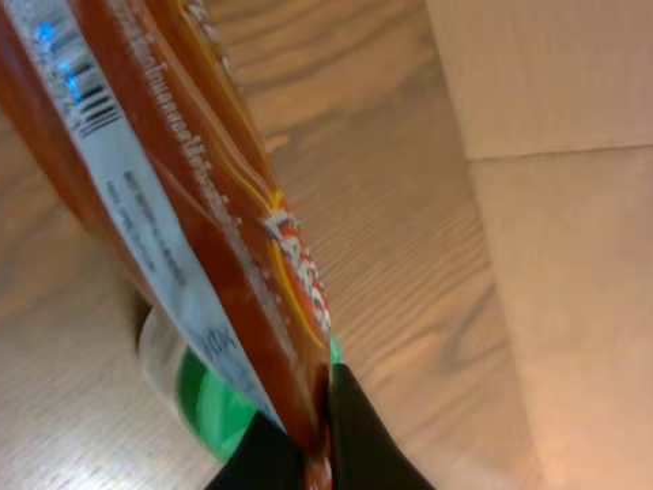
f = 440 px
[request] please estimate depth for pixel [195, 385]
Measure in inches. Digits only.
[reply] 6.1
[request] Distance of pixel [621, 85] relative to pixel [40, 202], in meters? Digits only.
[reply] 0.338
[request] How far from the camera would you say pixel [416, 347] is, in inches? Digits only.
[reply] 14.3
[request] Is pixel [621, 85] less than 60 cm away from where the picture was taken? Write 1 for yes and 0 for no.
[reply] 1
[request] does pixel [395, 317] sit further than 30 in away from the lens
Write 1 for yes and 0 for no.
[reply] 0
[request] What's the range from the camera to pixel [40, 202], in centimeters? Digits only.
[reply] 19.0
